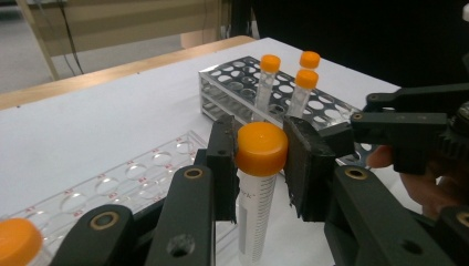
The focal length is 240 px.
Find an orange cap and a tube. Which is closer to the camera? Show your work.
Orange cap: at (261, 149), depth ≈ 8.4 cm
Tube: at (254, 213), depth ≈ 10.5 cm
Compare the depths: 8.4 < 10.5
Answer: orange cap
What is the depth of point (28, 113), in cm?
36.5
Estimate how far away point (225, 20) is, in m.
1.807
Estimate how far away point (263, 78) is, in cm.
26.3
